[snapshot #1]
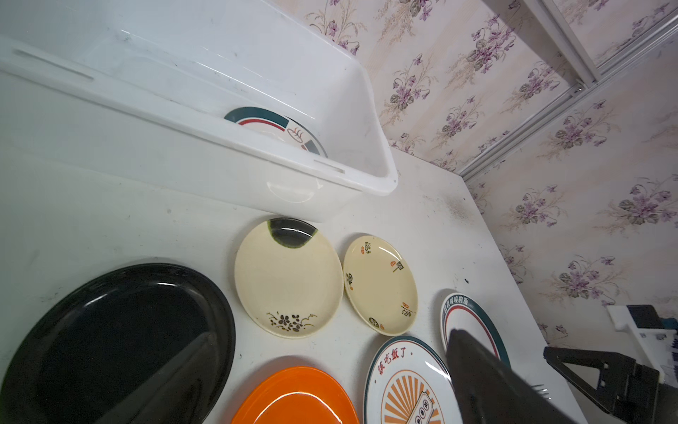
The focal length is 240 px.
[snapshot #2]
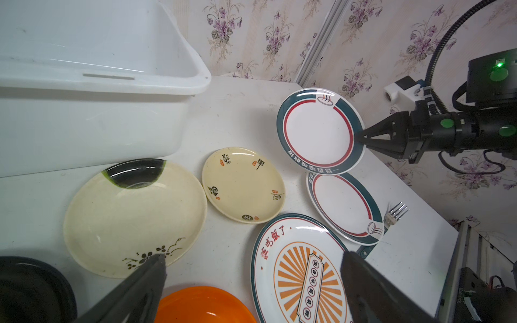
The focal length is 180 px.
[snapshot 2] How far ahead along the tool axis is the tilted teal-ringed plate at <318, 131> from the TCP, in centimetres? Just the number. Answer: 28.5
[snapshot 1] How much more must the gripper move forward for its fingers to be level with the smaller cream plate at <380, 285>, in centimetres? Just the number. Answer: 24.2
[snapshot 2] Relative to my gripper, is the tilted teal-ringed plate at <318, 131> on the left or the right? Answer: right
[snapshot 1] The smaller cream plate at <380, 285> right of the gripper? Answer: yes
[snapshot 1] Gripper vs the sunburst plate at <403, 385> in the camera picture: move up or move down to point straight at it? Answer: down
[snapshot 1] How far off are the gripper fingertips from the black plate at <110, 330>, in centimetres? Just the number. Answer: 23.0
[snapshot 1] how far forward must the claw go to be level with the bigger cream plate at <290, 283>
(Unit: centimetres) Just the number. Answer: 18.3
